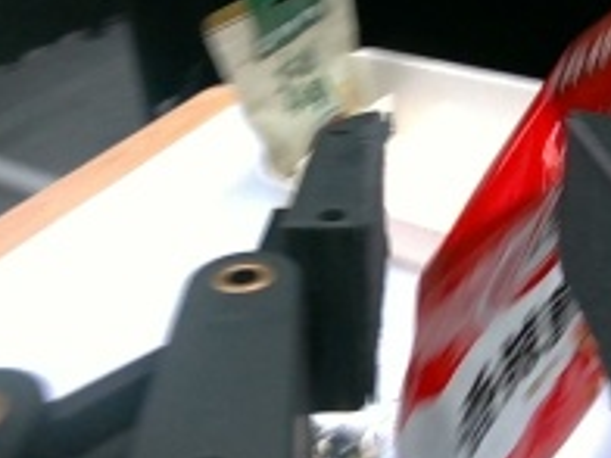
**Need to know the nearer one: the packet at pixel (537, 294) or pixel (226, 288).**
Pixel (226, 288).

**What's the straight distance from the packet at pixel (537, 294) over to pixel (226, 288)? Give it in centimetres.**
15.2 cm.

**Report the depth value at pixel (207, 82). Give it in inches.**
64.2 in.

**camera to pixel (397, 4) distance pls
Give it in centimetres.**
99.2 cm.

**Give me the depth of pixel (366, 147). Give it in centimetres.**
10.7 cm.

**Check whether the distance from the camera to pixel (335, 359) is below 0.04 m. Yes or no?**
No.

